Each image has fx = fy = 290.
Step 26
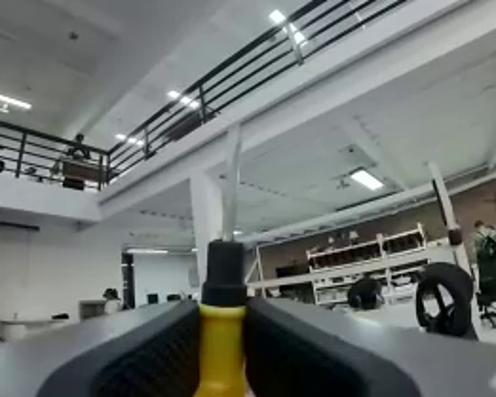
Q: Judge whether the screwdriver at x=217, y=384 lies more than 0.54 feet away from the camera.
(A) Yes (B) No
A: (A) Yes
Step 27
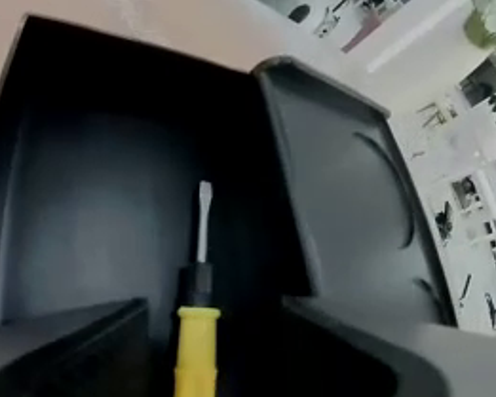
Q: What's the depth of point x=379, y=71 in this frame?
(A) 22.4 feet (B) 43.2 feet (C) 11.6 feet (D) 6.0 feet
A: (D) 6.0 feet
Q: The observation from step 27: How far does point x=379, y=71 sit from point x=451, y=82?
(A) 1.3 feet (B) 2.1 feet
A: (B) 2.1 feet
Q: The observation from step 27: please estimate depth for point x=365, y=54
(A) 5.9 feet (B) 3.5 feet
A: (A) 5.9 feet
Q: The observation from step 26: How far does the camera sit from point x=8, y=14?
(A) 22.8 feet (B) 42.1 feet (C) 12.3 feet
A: (C) 12.3 feet
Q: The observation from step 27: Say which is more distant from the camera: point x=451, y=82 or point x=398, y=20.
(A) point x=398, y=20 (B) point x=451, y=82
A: (B) point x=451, y=82
